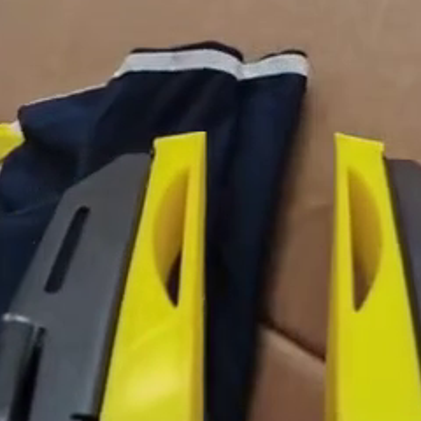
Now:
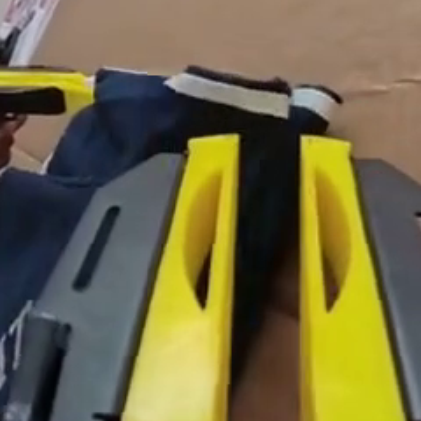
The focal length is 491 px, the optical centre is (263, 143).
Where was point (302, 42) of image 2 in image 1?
[406, 66]
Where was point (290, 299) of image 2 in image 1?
hidden
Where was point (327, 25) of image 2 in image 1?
out of view
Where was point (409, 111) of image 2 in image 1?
out of view
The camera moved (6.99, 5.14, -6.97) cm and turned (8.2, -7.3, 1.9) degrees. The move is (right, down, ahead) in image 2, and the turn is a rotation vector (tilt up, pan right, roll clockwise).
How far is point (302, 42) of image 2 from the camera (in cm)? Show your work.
In image 1: (406, 66)
Lens distortion: small
Corrected for the turn = (406, 66) rotated by (-8.2, 7.3, -1.9) degrees = (473, 129)
Shift in x = 473 - 302 = 171 px
Pixels from centre = 473 - 263 = 210 px
Depth = (focal length × move right - pixels from centre × move ahead) / shift = (491 × 6.99 - 210 × (-6.97)) / 171 = (3432.09 - (-1463.7)) / 171 = 4895.79 / 171 = 28.6 cm
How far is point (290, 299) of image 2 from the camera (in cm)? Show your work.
In image 1: hidden, so can't triangulate
Depth ≈ 22.1 cm
